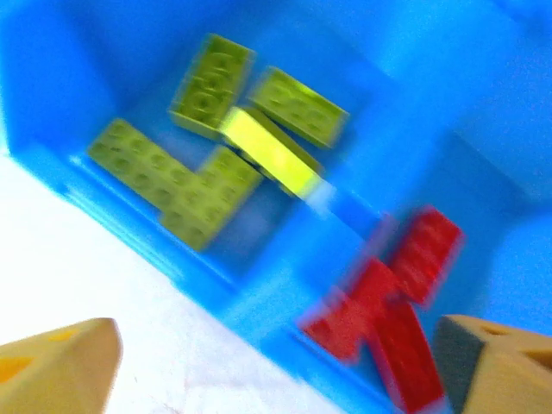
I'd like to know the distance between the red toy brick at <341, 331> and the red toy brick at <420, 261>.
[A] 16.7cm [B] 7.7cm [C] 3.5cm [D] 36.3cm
[B] 7.7cm
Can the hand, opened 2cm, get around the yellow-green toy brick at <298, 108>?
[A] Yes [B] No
[B] No
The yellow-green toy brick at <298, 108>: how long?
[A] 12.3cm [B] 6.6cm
[B] 6.6cm
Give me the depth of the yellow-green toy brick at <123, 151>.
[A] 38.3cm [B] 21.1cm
[B] 21.1cm
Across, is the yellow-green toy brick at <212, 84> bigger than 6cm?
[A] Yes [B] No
[B] No
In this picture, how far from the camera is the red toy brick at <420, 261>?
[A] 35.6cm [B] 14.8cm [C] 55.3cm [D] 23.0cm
[D] 23.0cm
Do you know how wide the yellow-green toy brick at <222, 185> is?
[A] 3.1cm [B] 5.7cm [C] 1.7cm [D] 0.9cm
[A] 3.1cm
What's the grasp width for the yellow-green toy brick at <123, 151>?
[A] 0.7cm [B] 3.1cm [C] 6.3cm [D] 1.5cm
[B] 3.1cm
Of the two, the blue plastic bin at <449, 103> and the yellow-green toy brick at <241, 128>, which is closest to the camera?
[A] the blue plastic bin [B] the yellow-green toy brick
[A] the blue plastic bin
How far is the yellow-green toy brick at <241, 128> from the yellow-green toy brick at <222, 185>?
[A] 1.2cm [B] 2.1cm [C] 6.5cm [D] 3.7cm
[D] 3.7cm
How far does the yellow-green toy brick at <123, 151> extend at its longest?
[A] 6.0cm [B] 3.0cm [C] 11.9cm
[A] 6.0cm
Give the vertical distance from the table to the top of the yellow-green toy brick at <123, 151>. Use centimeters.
2.0cm
